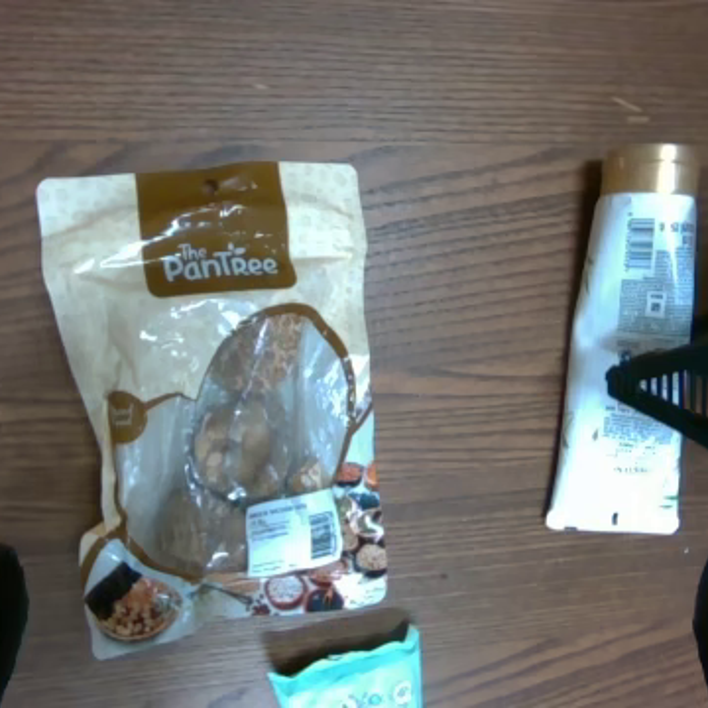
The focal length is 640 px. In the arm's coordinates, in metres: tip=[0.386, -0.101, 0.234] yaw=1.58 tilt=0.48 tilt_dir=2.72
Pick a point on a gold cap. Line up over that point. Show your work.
Gold cap: at (655, 166)
Where the gripper would land: (252, 413)
Error right in the image ~ 0.203 m
Error up in the image ~ 0.127 m
Image right, in the arm's axes = (cos(yaw), sin(yaw)) = (cos(1.58), sin(1.58)) = (-0.009, 1.000)
Image up, in the arm's axes = (-sin(yaw), cos(yaw)) = (-1.000, -0.009)
Move = error right * image right + error up * image up = 0.203 * (-0.009, 1.000) + 0.127 * (-1.000, -0.009) = (-0.129, 0.202) m
Goal = tip + move = (0.386, -0.101) + (-0.129, 0.202) = (0.257, 0.101) m
Length of the move = sqrt((-0.129)**2 + 0.202**2) = 0.240 m
Lined up before the move (within 0.02 m)? 0.240 >= 0.02, so no
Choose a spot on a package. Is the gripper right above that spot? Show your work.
Package: at (205, 258)
Where the gripper would land: (252, 413)
Error right in the image ~ -0.022 m
Error up in the image ~ 0.072 m
Image right, in the arm's axes = (cos(yaw), sin(yaw)) = (cos(1.58), sin(1.58)) = (-0.009, 1.000)
Image up, in the arm's axes = (-sin(yaw), cos(yaw)) = (-1.000, -0.009)
Move = error right * image right + error up * image up = -0.022 * (-0.009, 1.000) + 0.072 * (-1.000, -0.009) = (-0.072, -0.023) m
Goal = tip + move = (0.386, -0.101) + (-0.072, -0.023) = (0.314, -0.124) m
Length of the move = sqrt((-0.072)**2 + (-0.023)**2) = 0.076 m
Lined up (within 0.02 m)? 0.076 >= 0.02, so no
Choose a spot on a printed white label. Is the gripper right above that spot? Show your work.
Printed white label: at (294, 524)
Where the gripper would land: (252, 413)
Error right in the image ~ 0.020 m
Error up in the image ~ -0.055 m
Image right, in the arm's axes = (cos(yaw), sin(yaw)) = (cos(1.58), sin(1.58)) = (-0.009, 1.000)
Image up, in the arm's axes = (-sin(yaw), cos(yaw)) = (-1.000, -0.009)
Move = error right * image right + error up * image up = 0.020 * (-0.009, 1.000) + (-0.055) * (-1.000, -0.009) = (0.055, 0.020) m
Goal = tip + move = (0.386, -0.101) + (0.055, 0.020) = (0.441, -0.081) m
Length of the move = sqrt(0.055**2 + 0.020**2) = 0.059 m
Lined up (within 0.02 m)? 0.059 >= 0.02, so no
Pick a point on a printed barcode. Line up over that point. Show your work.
Printed barcode: at (638, 225)
Where the gripper would land: (252, 413)
Error right in the image ~ 0.195 m
Error up in the image ~ 0.096 m
Image right, in the arm's axes = (cos(yaw), sin(yaw)) = (cos(1.58), sin(1.58)) = (-0.009, 1.000)
Image up, in the arm's axes = (-sin(yaw), cos(yaw)) = (-1.000, -0.009)
Move = error right * image right + error up * image up = 0.195 * (-0.009, 1.000) + 0.096 * (-1.000, -0.009) = (-0.098, 0.194) m
Goal = tip + move = (0.386, -0.101) + (-0.098, 0.194) = (0.288, 0.093) m
Length of the move = sqrt((-0.098)**2 + 0.194**2) = 0.217 m
Lined up before the move (within 0.02 m)? 0.217 >= 0.02, so no
